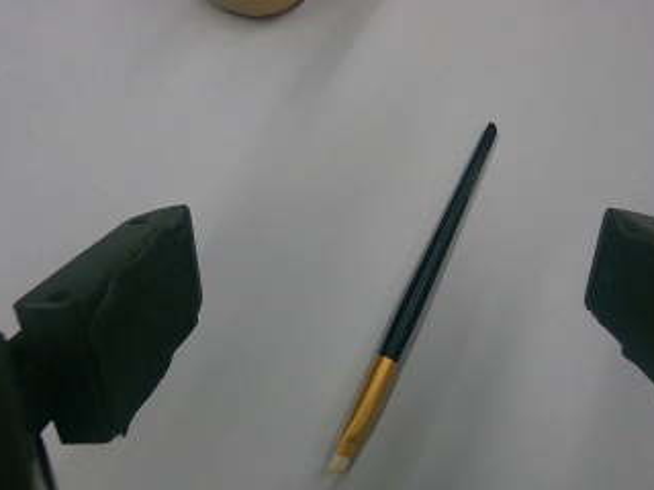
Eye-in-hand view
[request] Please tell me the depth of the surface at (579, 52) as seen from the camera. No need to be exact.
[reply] Estimated at 201 millimeters.
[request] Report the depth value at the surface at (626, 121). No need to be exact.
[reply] Close to 186 millimeters.
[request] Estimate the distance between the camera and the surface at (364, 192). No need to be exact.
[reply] Looks like 186 millimeters.
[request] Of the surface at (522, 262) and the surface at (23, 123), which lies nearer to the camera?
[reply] Going with the surface at (522, 262).
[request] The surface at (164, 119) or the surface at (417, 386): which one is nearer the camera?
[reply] It looks like the surface at (417, 386) is nearer.
